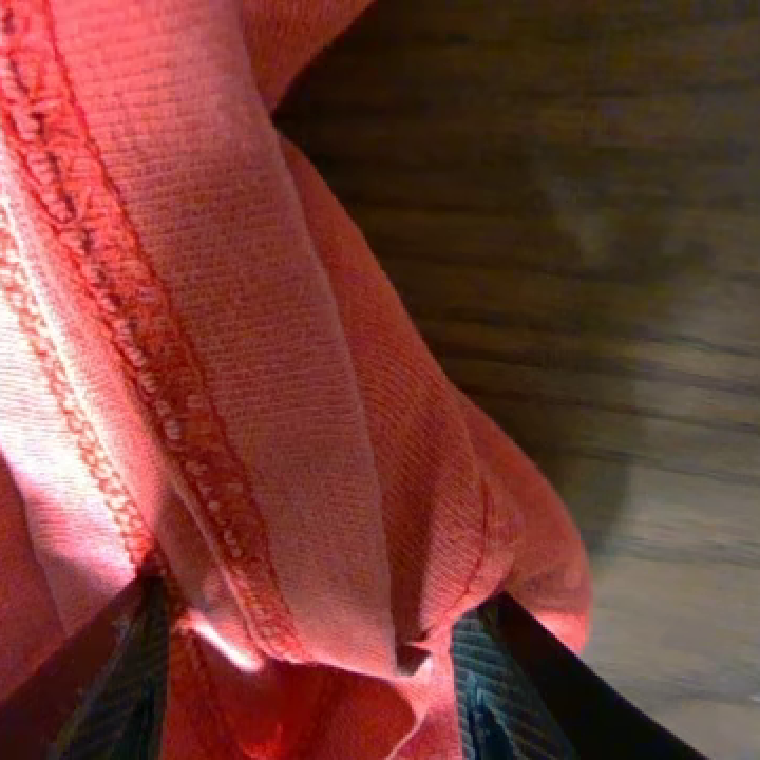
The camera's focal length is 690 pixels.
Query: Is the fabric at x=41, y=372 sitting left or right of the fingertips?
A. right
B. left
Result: B
